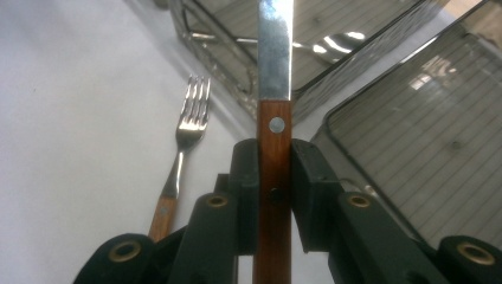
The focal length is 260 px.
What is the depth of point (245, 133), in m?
0.225
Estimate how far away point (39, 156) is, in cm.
20.7
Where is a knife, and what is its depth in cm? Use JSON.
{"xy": [272, 257], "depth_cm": 8.4}
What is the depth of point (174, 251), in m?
0.064
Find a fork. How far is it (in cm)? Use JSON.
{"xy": [194, 116], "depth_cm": 22.7}
